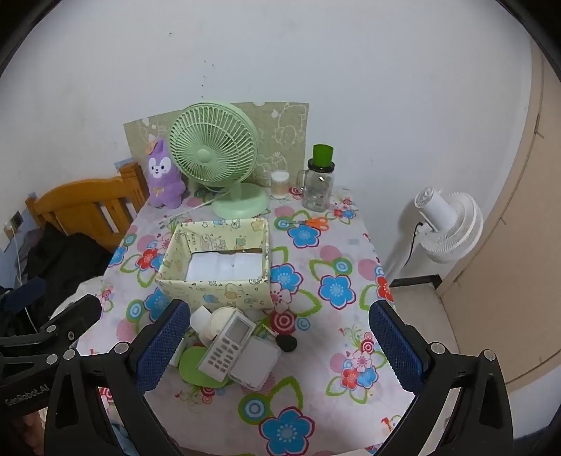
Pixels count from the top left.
**Order the spot at (379, 349) and the spot at (275, 243) by distance to the camera: which is closest?**
The spot at (379, 349).

**Find the white fan and give the pixel.**
(449, 225)

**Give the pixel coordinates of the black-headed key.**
Not in view.

**Locate a pale yellow patterned box with one point.**
(214, 291)

